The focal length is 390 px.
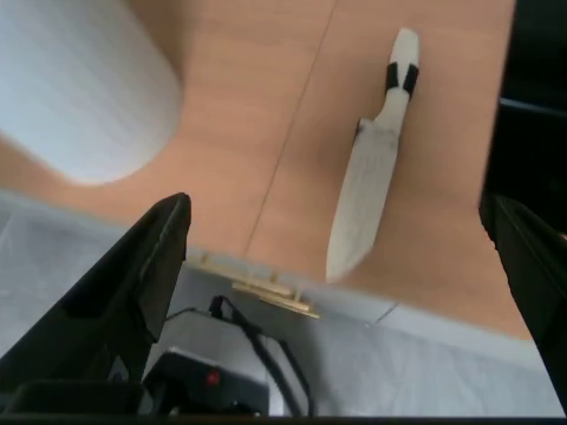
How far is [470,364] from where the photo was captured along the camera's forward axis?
0.999m

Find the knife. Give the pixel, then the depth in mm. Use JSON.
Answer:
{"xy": [371, 177], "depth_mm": 359}

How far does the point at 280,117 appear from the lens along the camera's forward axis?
41.3cm

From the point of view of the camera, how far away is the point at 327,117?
40.5cm

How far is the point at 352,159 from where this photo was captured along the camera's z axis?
372mm

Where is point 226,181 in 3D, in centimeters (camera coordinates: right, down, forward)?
(-5.6, -3.2, 39.8)

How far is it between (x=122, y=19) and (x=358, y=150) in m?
0.230

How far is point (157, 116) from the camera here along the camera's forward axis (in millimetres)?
394

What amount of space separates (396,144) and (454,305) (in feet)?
0.516

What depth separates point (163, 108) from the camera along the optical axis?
0.397 m

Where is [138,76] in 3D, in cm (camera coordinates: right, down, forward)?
(-12.6, -12.0, 35.1)

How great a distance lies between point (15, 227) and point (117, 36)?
131.1 centimetres

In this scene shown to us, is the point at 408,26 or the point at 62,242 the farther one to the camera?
the point at 62,242

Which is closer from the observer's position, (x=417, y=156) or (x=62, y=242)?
(x=417, y=156)

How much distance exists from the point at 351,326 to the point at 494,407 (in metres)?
0.413

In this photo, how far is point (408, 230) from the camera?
0.354m

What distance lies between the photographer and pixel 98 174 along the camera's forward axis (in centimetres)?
39.9

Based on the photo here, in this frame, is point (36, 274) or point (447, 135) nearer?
point (447, 135)

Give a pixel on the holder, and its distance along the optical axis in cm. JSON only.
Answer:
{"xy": [64, 96], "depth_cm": 30.0}
